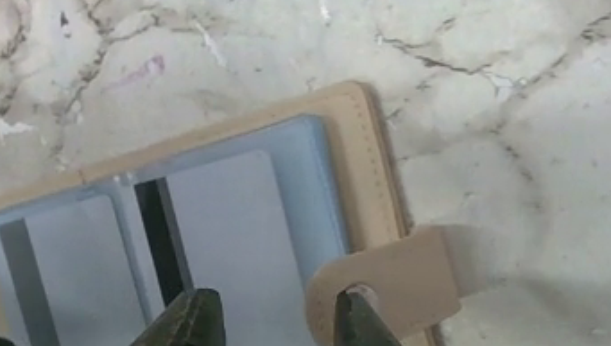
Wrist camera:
(1) Which is nearer to the camera, would you say: the spot at x=189, y=260 or the spot at x=368, y=276?
Solution: The nearer one is the spot at x=368, y=276.
(2) How far is the spot at x=18, y=250 away from the spot at x=258, y=115? In cm, please.
Solution: 10.1 centimetres or so.
(3) Distance of the spot at x=586, y=303 from camera < 43 centimetres? Answer yes or no.
Solution: Yes.
(4) What's the straight distance from the spot at x=586, y=303 over to the spot at x=368, y=276? In cm, please.
Solution: I'd say 5.6 centimetres.
(5) Which one is less deep in the scene, the spot at x=58, y=112 or the spot at x=258, y=115?
Solution: The nearer one is the spot at x=258, y=115.
(6) depth from camera for the spot at x=529, y=47
In cm, please.
Solution: Roughly 18.2 centimetres from the viewpoint.
(7) depth from camera for the spot at x=18, y=250
In cm, please.
Solution: That's 25.7 centimetres.
